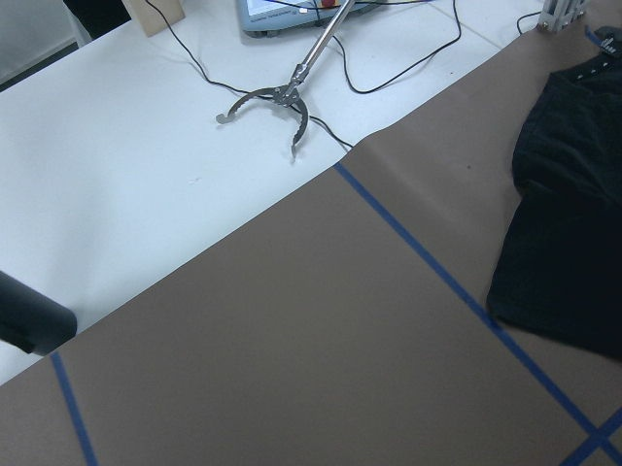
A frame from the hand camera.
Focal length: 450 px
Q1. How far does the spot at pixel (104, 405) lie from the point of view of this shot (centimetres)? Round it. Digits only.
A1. 48

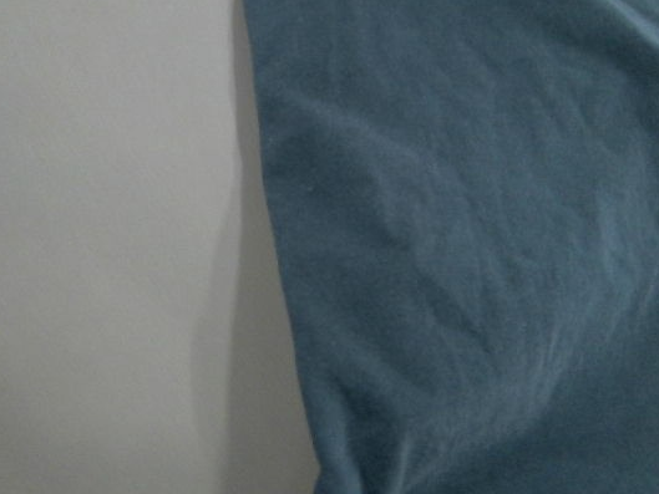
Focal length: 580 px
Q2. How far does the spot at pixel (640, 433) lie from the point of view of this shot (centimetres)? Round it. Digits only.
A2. 20

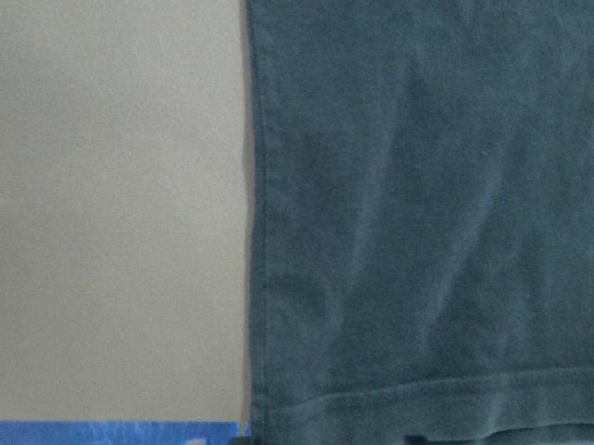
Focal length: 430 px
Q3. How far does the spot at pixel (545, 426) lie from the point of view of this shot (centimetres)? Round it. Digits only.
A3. 18

